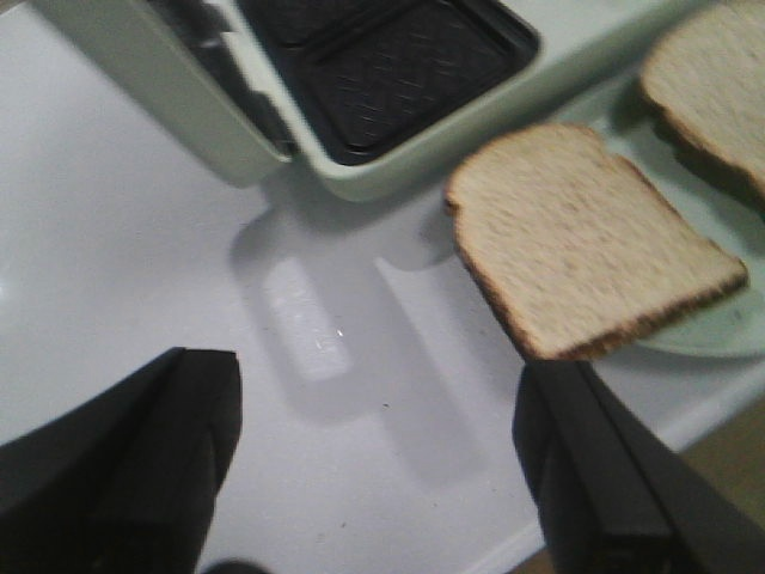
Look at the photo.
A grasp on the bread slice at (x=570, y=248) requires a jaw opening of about 10.1cm.
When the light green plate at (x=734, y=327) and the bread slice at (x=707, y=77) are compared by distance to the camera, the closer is the light green plate.
